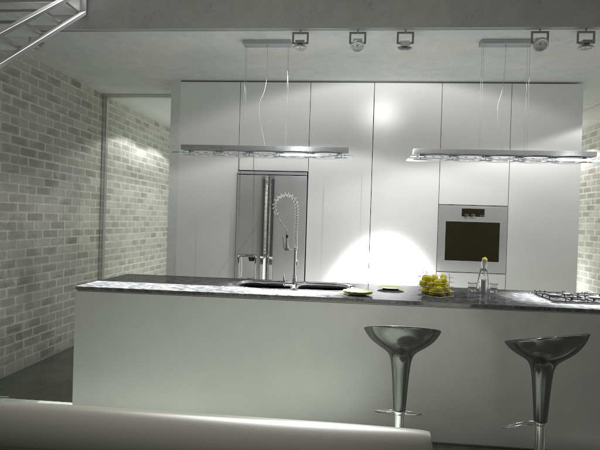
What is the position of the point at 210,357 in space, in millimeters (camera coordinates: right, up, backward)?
(-638, -947, -3707)

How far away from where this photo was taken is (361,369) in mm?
3607

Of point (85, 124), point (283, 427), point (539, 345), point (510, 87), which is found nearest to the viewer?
point (283, 427)

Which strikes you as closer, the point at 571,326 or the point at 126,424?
the point at 126,424

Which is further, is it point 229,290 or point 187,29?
point 187,29

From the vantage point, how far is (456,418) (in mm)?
3548

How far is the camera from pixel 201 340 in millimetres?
3713

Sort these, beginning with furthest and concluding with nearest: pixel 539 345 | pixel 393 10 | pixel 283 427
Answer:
pixel 393 10
pixel 539 345
pixel 283 427

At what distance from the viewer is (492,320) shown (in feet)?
11.6

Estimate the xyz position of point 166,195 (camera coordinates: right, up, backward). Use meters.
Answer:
(-1.63, 0.36, -6.35)

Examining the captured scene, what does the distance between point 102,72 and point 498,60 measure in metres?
3.94

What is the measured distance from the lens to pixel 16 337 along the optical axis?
192 inches

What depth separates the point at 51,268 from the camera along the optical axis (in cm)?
543

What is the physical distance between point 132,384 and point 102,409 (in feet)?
5.72

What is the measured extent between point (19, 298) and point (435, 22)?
14.5 feet

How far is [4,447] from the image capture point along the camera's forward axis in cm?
205

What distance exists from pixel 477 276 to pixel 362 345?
7.48 feet

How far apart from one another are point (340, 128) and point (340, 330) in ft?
8.48

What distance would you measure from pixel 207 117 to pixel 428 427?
3.79m

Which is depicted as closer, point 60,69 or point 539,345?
point 539,345

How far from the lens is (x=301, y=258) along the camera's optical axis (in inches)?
217

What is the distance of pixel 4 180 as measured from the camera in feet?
15.2

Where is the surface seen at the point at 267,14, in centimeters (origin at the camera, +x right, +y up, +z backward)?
(-25, 165, -406)
